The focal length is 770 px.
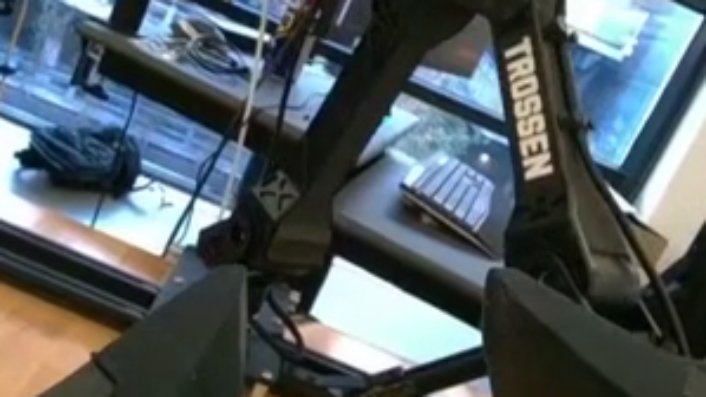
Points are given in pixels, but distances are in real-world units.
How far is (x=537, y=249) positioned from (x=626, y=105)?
348.7 centimetres

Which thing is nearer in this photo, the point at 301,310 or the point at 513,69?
the point at 513,69

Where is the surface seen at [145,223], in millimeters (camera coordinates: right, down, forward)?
(-819, 97, 2947)

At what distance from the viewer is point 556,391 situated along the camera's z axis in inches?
3.25

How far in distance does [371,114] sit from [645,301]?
0.801 feet

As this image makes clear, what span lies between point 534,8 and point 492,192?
994mm

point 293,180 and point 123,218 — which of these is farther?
point 123,218

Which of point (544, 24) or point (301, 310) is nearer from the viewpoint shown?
point (544, 24)

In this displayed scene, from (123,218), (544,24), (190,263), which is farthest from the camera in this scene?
(123,218)

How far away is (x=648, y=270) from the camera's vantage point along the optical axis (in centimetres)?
47.4

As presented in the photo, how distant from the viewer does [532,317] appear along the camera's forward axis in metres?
0.088

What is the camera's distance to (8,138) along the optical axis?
3.087m

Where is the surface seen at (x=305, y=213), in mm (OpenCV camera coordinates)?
(-41, 12, 638)

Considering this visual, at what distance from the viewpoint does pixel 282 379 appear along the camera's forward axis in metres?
0.702

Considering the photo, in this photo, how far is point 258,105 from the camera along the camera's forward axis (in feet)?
3.595

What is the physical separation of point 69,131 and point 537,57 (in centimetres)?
290.4

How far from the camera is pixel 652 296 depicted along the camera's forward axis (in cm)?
49.9

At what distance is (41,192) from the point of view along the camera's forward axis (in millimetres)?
2803

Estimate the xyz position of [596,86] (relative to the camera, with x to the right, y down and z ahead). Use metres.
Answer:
(1.149, -0.537, 3.706)

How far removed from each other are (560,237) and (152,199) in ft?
9.493

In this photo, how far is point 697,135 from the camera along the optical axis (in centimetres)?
333.7

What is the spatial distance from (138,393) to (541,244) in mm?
424

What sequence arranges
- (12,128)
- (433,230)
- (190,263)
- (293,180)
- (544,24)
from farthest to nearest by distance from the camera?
(12,128) > (433,230) > (190,263) > (293,180) > (544,24)
